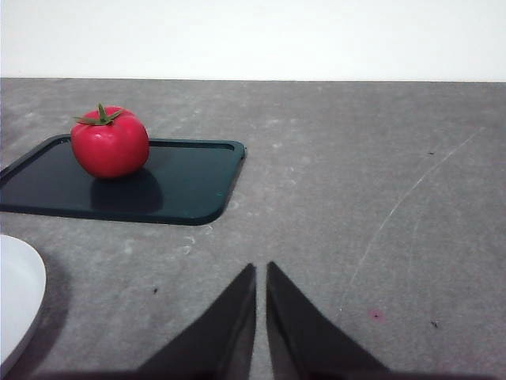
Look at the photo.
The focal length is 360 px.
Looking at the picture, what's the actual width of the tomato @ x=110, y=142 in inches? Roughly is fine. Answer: Approximately 3 inches
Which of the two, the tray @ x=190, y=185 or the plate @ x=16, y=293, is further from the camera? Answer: The tray
